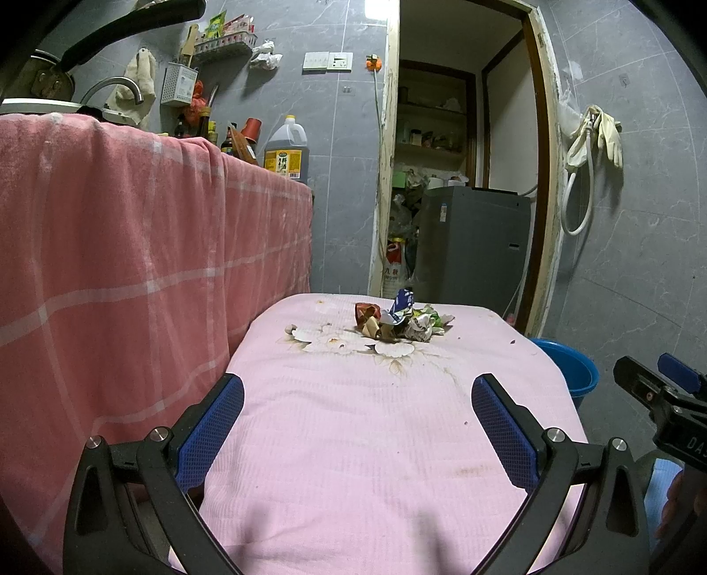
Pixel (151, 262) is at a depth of 0.16 meters.
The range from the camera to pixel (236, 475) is 0.16 meters.
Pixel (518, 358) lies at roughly 0.33 meters from the camera.
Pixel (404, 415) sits 0.23 meters from the camera.
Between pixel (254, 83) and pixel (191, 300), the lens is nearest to pixel (191, 300).
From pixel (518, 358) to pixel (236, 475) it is 0.37 meters.
